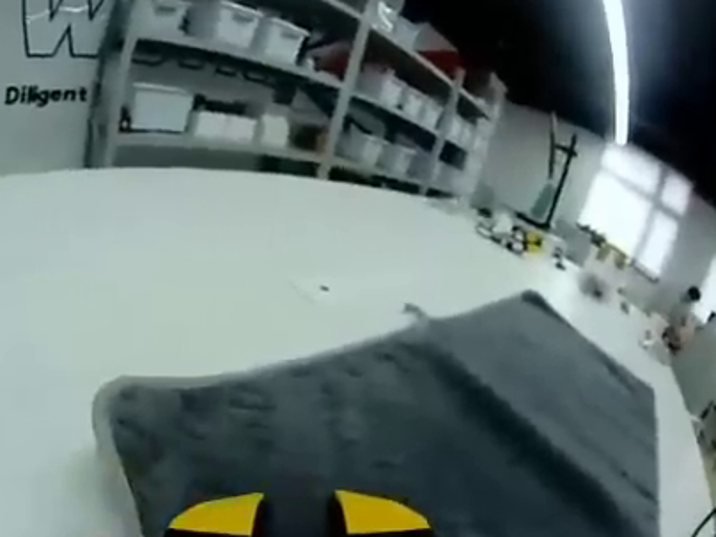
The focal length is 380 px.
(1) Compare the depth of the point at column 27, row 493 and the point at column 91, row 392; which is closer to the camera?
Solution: The point at column 27, row 493 is the nearer one.
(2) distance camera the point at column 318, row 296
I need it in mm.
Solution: 362mm.
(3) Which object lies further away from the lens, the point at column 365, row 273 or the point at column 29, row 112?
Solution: The point at column 29, row 112 is farther.
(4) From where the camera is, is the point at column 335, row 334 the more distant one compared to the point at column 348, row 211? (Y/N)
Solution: N
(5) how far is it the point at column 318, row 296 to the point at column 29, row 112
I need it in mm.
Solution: It's about 2145mm.
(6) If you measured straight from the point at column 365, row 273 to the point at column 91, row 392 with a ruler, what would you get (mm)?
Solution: About 348mm.
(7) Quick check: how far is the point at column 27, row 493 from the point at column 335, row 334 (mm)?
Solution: Straight line: 252mm.
